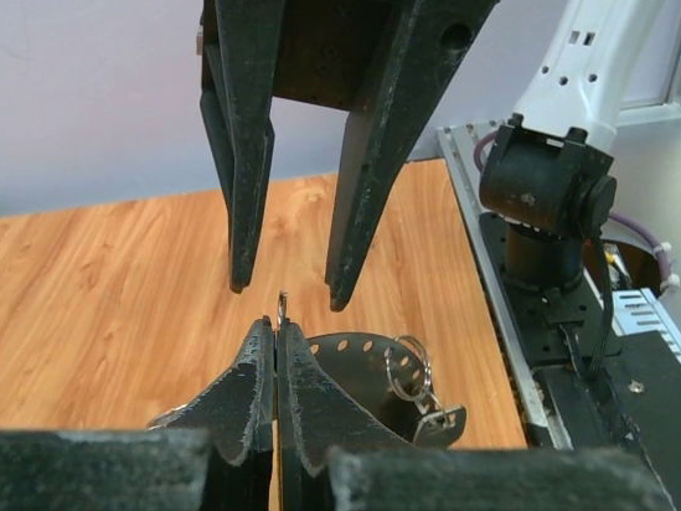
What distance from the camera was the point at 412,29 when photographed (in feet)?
0.447

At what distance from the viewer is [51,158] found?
2.508 ft

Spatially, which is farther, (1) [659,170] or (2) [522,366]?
(1) [659,170]

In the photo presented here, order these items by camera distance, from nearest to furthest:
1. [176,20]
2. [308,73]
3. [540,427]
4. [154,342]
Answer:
[308,73], [540,427], [154,342], [176,20]

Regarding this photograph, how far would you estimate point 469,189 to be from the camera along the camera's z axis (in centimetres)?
63.5

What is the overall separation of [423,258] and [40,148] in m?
0.587

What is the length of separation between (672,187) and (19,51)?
79.4 cm

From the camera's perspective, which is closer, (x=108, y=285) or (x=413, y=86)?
(x=413, y=86)

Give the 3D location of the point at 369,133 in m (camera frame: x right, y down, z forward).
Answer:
(0.007, -0.033, 0.148)

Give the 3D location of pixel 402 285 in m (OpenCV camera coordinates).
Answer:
(0.058, 0.030, 0.528)

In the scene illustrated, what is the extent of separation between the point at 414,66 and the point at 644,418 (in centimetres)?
35.3

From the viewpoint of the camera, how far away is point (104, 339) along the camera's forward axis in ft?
1.707

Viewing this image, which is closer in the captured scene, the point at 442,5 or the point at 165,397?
the point at 442,5

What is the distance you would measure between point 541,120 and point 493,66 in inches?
13.69

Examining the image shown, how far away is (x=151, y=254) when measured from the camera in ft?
2.040

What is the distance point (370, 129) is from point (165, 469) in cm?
12.6

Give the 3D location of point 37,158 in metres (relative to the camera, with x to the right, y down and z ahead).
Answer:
(-0.455, -0.147, 0.763)

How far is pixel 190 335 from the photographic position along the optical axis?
51.0 cm

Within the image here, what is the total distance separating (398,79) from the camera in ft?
0.463

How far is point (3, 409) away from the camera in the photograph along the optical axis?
46.3 centimetres

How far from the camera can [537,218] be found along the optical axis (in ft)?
1.368

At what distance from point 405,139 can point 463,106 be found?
2.116ft

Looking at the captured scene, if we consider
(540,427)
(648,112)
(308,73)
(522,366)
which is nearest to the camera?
(308,73)
